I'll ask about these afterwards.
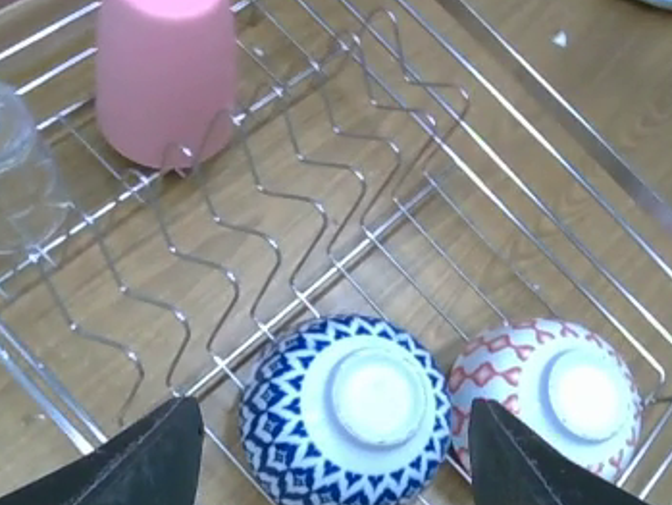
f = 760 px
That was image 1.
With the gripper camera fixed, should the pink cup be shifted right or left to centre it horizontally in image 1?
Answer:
Right
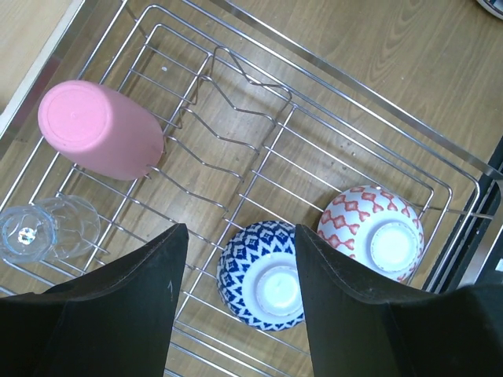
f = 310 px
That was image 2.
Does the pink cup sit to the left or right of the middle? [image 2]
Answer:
Left
